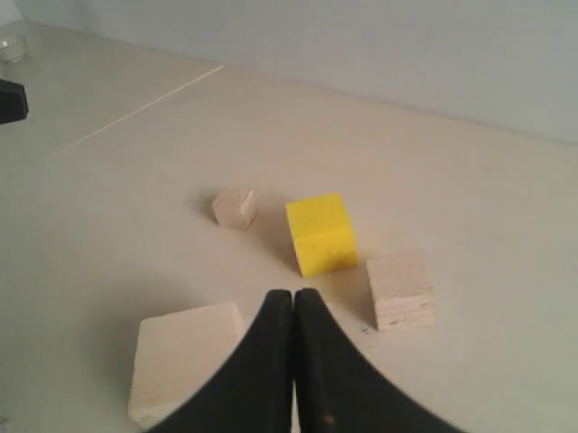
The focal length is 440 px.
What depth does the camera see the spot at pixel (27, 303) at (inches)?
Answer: approx. 21.2 inches
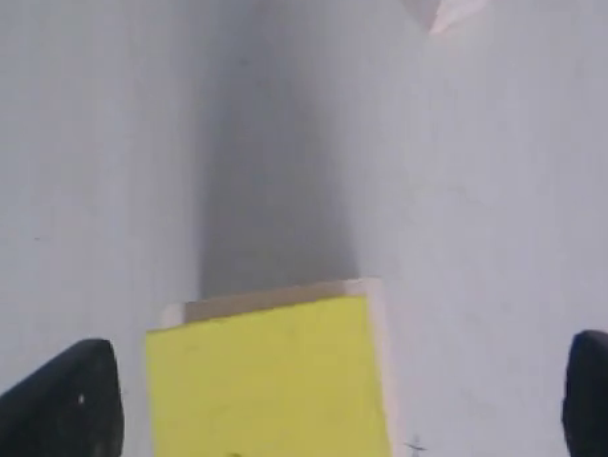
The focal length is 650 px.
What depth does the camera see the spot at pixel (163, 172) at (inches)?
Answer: approx. 13.1 inches
